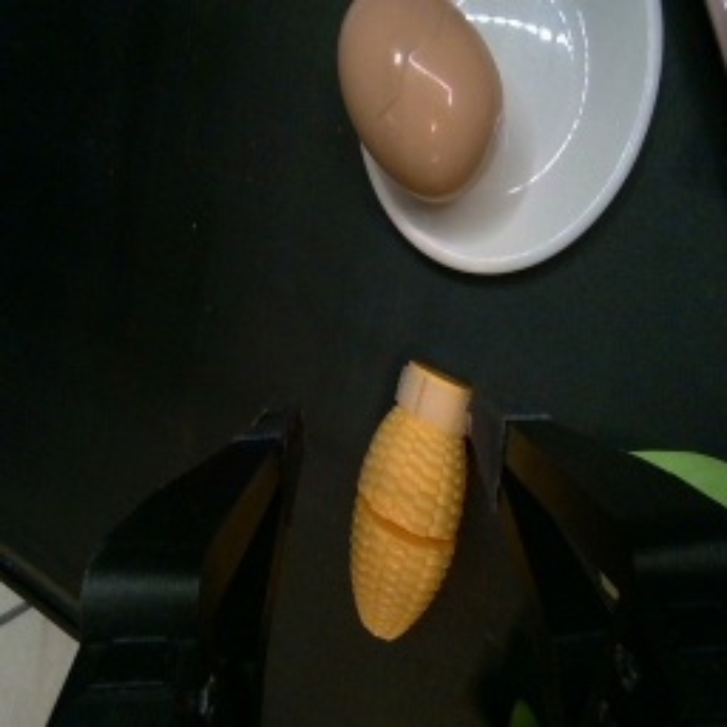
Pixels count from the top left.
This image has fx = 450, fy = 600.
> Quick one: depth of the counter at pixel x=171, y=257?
21.3 centimetres
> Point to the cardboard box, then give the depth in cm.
not found
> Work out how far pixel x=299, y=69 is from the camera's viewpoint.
18.3 centimetres
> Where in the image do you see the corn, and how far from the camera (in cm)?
x=407, y=540, 16.6 centimetres
